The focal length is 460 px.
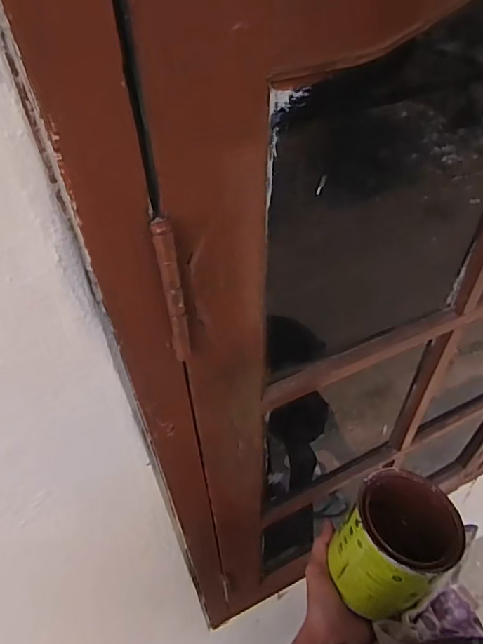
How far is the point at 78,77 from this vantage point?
0.19 m

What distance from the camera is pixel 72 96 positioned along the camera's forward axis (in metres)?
0.19

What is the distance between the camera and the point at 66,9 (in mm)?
170

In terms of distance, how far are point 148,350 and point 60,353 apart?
0.186 feet

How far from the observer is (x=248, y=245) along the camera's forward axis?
29.4cm

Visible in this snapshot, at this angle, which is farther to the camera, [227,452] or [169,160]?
[227,452]

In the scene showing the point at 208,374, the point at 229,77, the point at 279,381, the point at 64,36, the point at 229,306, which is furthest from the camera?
the point at 279,381

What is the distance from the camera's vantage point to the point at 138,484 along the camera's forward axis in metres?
0.41

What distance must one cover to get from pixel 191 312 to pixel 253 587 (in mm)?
670

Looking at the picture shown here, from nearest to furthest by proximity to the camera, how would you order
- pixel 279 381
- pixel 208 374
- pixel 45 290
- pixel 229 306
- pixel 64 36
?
pixel 64 36
pixel 45 290
pixel 229 306
pixel 208 374
pixel 279 381

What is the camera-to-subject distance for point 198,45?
0.19 meters

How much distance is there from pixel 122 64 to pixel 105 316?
0.445ft

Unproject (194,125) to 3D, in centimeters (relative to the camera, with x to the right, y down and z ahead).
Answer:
(-2.3, -9.4, 21.9)

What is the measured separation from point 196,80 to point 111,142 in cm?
4.7

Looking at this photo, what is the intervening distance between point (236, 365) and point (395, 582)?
0.26m

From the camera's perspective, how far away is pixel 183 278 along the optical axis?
27.5cm

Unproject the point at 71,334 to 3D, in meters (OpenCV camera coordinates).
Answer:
(-0.099, 0.007, 0.266)

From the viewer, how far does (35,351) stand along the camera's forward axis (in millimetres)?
265

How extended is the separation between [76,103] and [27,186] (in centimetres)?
4.1

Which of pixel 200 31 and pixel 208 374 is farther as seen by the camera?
pixel 208 374

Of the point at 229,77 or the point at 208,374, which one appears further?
the point at 208,374

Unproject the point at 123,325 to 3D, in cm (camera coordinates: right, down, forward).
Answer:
(-7.3, 0.2, 28.4)

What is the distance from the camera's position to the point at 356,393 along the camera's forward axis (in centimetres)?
233.9
